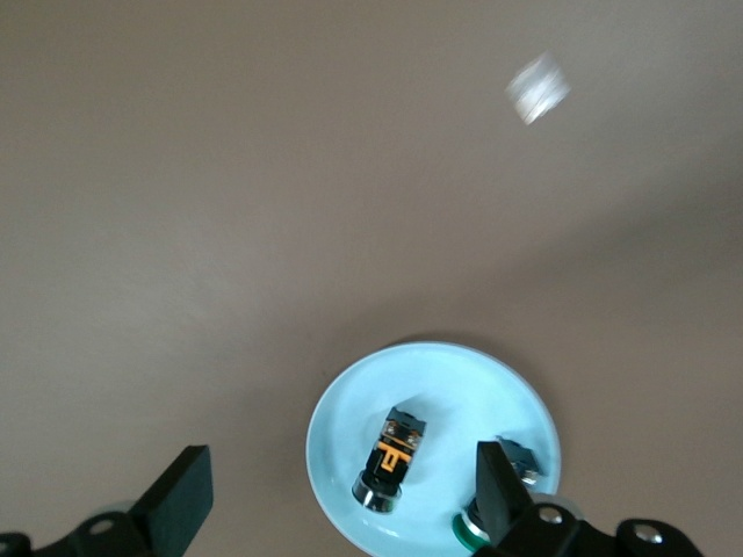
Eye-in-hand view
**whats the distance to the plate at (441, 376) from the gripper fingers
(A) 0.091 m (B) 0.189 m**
B

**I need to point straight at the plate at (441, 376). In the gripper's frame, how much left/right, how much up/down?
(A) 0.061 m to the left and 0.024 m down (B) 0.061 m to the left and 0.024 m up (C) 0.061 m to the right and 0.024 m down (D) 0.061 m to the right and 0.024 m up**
C

